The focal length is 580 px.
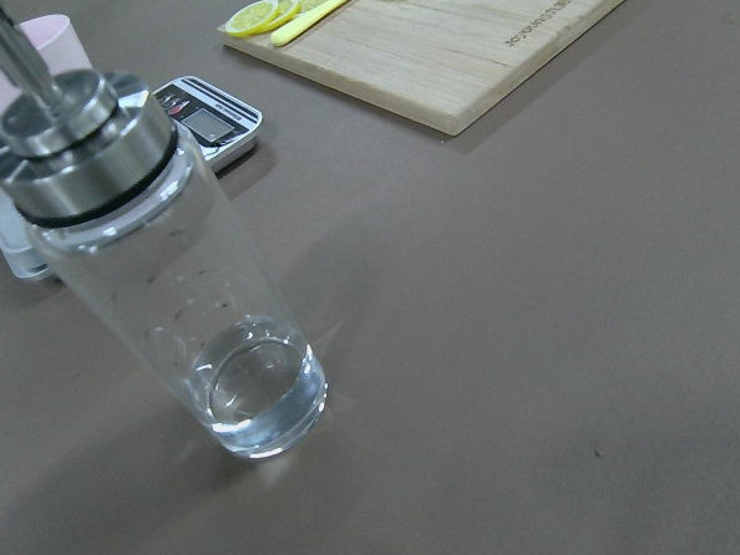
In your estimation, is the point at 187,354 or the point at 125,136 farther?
the point at 187,354

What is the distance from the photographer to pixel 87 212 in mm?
158

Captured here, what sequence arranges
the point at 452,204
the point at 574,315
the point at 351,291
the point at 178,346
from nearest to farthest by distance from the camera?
the point at 178,346
the point at 574,315
the point at 351,291
the point at 452,204

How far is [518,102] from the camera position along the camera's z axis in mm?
396

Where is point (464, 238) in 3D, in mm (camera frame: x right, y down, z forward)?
(53, -22, 326)

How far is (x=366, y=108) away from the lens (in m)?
0.441

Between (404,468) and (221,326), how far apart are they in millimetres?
101

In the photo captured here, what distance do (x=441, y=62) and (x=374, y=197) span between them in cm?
13.1

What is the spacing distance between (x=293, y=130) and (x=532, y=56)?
0.600 ft

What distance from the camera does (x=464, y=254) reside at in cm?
31.8

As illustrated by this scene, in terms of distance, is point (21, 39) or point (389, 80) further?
point (389, 80)

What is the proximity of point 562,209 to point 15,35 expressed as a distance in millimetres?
265

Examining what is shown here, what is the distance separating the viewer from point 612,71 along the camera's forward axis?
39.1cm

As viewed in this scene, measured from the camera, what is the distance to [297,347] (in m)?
0.246

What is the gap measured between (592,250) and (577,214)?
0.028 m

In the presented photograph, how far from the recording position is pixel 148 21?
27.21 inches

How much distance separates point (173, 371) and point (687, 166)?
0.939 ft

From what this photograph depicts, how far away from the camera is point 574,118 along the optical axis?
1.213ft

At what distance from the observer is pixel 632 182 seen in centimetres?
32.2

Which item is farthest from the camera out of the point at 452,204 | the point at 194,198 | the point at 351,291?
the point at 452,204

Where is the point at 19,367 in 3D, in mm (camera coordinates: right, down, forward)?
(-213, 55, 349)

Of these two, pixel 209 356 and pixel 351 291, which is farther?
pixel 351 291

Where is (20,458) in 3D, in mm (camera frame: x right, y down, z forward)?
(-184, 95, 302)
